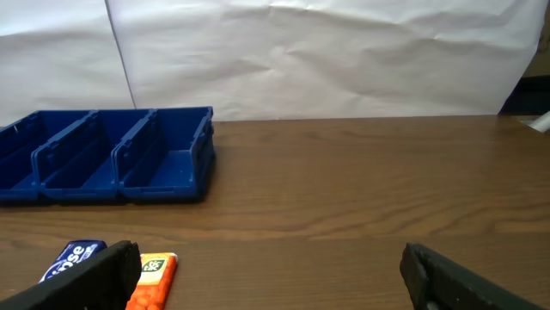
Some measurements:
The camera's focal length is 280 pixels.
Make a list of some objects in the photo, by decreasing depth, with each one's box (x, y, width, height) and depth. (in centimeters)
- white paper sheet: [108, 0, 438, 120]; 54.2 cm
- white paper sheet: [0, 0, 133, 127]; 53.3 cm
- blue plastic bin: [113, 107, 102, 93]; 49.1 cm
- blue plastic bin: [0, 111, 89, 90]; 42.3 cm
- blue plastic bin: [32, 109, 118, 91]; 40.9 cm
- dark blue box: [39, 239, 68, 43]; 28.2 cm
- orange candy box: [126, 252, 51, 58]; 27.3 cm

